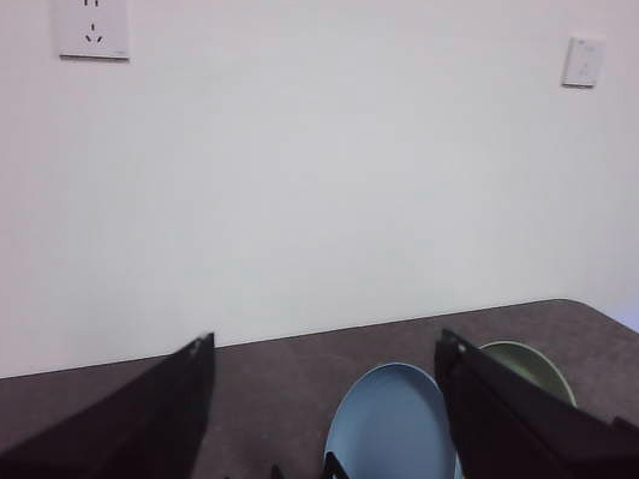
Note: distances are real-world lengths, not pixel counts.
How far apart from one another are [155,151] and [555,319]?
828 millimetres

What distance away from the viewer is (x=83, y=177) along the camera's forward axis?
0.776m

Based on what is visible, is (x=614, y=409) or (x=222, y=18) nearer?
(x=222, y=18)

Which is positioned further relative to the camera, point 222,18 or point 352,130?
point 352,130

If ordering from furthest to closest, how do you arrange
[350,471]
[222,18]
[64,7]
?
[222,18] > [64,7] > [350,471]

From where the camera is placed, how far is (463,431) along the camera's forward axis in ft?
0.375

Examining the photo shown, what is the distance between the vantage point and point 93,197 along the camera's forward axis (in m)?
0.790

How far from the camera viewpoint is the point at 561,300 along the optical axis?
1.197 meters

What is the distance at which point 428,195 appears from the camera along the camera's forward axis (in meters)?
0.992

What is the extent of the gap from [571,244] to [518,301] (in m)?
0.164

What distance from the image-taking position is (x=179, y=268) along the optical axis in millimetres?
874

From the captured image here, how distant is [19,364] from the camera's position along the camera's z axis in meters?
0.832

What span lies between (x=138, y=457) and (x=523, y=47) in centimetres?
101.6

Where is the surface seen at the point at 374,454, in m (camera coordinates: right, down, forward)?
(0.062, 0.246, 0.623)

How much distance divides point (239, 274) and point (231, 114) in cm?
26.4

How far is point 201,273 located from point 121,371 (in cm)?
19.3

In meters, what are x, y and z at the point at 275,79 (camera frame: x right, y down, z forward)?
(-0.066, -0.241, 0.824)

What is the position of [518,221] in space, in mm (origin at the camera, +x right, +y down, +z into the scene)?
(396, -36, 1084)

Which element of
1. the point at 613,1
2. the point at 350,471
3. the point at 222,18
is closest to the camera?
the point at 350,471

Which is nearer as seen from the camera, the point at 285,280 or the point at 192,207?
the point at 192,207

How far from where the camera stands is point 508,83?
3.176ft

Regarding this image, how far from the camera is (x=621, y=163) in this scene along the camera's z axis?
3.689 feet

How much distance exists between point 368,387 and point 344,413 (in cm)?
4.3
